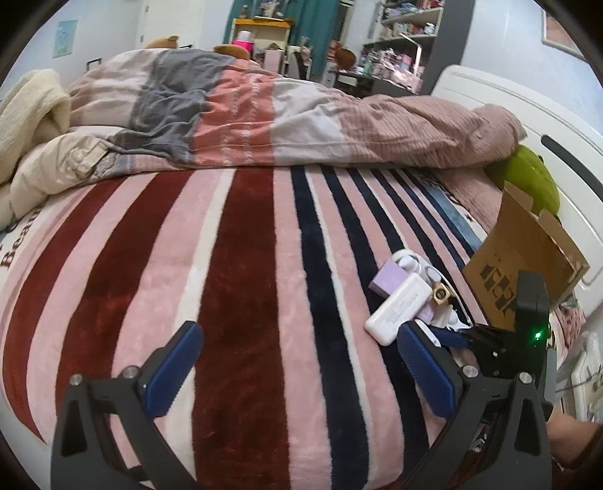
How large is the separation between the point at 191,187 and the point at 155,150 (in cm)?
13.3

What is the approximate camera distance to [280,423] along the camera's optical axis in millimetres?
140

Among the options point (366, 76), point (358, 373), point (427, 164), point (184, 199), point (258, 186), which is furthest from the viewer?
point (366, 76)

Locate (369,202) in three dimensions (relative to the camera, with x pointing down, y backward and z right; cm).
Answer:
(-9.8, -40.9, 12.7)

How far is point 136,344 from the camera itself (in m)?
0.152

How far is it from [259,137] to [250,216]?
192mm

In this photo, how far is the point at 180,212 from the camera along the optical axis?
283mm

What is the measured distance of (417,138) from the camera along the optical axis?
0.449 meters

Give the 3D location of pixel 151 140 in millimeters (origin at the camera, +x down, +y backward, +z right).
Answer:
(-220, -336, -288)

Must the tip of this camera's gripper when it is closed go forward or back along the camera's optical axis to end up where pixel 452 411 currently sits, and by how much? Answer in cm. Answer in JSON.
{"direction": "back", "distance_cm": 8.1}

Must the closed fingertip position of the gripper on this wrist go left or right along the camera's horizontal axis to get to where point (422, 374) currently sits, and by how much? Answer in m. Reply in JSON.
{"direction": "right", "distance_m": 0.050}

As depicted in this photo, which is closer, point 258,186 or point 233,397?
point 233,397

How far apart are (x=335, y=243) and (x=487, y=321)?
0.266 m

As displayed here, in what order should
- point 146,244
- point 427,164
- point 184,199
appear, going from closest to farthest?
point 146,244
point 184,199
point 427,164

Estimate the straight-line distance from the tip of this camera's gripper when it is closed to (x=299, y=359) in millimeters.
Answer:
75

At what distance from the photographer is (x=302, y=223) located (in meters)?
0.319

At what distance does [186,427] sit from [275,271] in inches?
7.00

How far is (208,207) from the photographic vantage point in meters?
0.301

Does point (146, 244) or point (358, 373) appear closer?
point (358, 373)

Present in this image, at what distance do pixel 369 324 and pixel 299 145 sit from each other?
357mm

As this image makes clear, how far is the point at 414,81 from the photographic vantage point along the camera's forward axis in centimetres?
109.2

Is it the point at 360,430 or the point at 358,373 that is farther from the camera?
the point at 358,373

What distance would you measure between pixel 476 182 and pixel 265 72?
26.93 inches

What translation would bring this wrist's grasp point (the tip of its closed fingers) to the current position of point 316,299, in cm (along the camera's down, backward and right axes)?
(1.0, -10.2, 1.6)

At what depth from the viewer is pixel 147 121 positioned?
0.339 metres

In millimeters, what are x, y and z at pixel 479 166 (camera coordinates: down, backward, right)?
(-302, -567, 604)

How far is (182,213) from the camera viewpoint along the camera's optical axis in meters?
0.280
